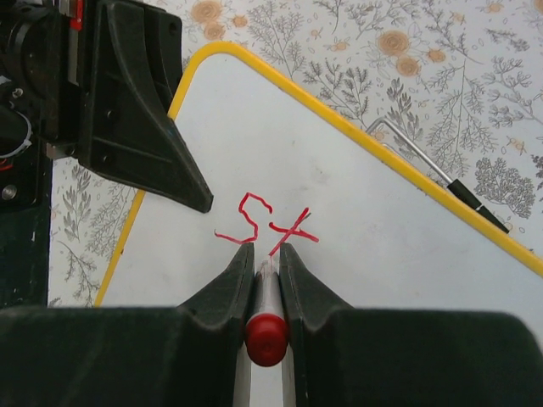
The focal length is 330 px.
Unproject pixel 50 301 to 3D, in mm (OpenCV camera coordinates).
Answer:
(-248, 106, 369)

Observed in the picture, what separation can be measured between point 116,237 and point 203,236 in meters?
0.215

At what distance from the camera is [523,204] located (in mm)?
346

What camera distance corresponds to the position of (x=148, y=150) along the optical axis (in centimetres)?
20.1

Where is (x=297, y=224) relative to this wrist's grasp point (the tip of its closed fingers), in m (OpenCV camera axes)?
(0.016, -0.010, 0.039)

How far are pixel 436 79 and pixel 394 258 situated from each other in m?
0.325

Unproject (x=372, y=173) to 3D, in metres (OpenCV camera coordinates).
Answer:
(0.050, -0.017, 0.164)

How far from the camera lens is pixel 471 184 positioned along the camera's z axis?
14.12 inches

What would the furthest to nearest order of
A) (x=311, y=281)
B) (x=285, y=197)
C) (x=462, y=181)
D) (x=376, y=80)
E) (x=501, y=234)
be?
(x=376, y=80) → (x=462, y=181) → (x=285, y=197) → (x=501, y=234) → (x=311, y=281)

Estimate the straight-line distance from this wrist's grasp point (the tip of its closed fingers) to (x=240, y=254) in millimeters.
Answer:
21

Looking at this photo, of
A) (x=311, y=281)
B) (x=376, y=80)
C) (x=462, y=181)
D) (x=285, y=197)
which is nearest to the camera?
(x=311, y=281)

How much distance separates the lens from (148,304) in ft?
0.846

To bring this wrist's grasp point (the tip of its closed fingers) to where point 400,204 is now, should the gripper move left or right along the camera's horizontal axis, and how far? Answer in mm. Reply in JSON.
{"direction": "right", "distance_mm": 64}

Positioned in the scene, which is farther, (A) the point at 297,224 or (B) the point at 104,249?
(B) the point at 104,249

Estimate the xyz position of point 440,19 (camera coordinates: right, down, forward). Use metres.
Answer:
(0.220, -0.245, 0.428)

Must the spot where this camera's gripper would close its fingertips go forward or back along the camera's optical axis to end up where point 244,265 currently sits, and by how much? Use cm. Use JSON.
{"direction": "back", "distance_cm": 3.2}

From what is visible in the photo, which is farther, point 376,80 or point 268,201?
point 376,80

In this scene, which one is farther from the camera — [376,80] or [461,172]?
[376,80]

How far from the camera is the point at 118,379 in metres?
0.030

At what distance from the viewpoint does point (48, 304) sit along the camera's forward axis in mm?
369

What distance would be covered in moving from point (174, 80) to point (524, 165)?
0.370 meters

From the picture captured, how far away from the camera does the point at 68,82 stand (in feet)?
0.617

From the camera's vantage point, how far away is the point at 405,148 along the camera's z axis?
1.244 feet

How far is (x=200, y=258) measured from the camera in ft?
0.734

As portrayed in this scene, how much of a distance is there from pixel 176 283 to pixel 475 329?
22.9 cm

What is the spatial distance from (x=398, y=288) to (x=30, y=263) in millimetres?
411

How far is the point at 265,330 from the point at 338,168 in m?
0.110
